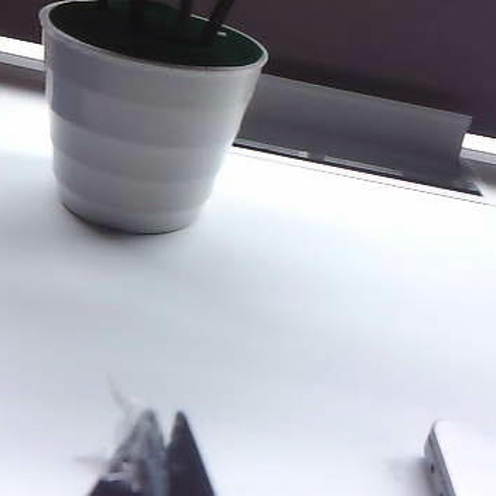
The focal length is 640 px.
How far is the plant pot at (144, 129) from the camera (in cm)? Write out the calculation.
Real size ≈ 12.5 cm
Edge pixels: (49, 105), (232, 141)
Size in pixels = √((232 - 49)² + (141 - 105)²) = 187 px
Depth = focal length · real size / size in pixels = 640 · 12.5 / 187 = 42.8 cm
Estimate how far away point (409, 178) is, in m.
0.651
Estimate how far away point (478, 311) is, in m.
0.453
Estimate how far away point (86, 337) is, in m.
0.348
